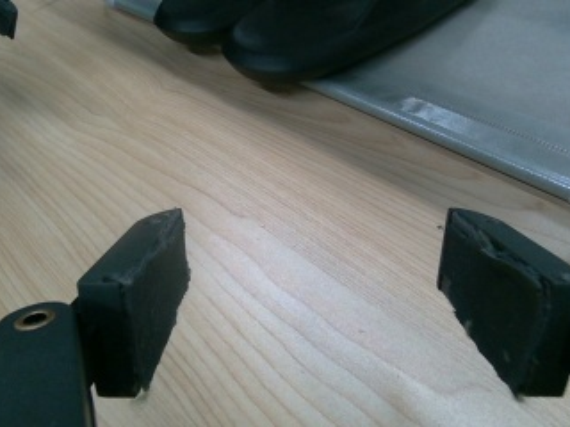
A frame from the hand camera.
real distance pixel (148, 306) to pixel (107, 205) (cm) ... 18.0
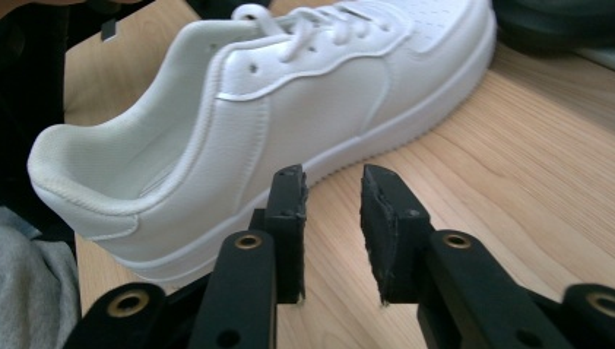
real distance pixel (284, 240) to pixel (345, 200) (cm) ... 12.0
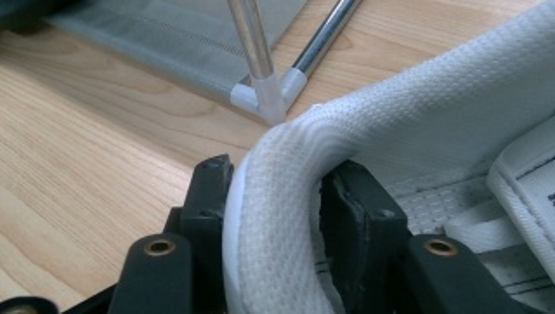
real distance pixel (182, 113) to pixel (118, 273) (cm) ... 8.6
